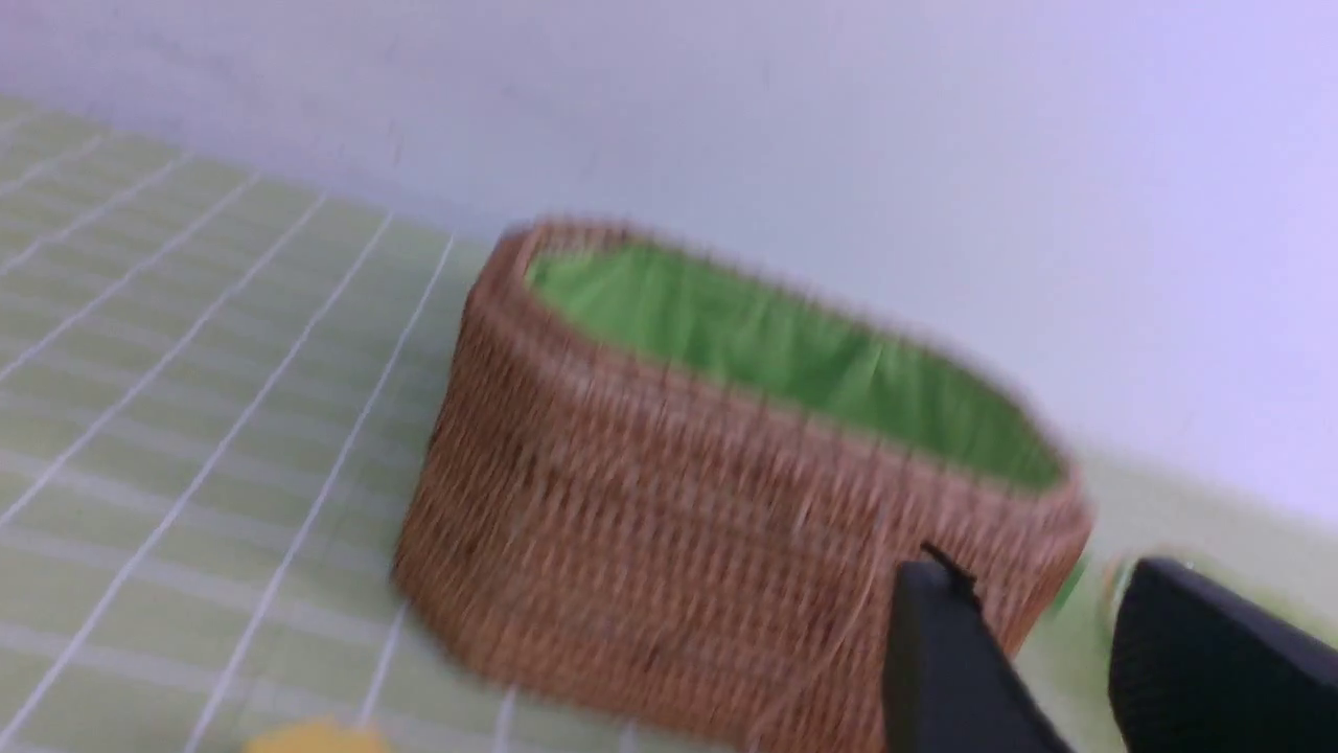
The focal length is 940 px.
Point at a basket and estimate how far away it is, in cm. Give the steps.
Position in the image: (666, 521)
Opposite edges: (439, 418), (1053, 598)
Span in the image = √((1053 - 439)² + (598 - 418)²) = 640 px
Real span ≈ 25.5 cm
Distance from the camera = focal length · real span / span in the image = 940 · 25.5 / 640 = 37.5 cm
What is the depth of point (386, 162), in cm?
75.1
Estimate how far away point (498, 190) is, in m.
0.760
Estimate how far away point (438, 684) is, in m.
0.351
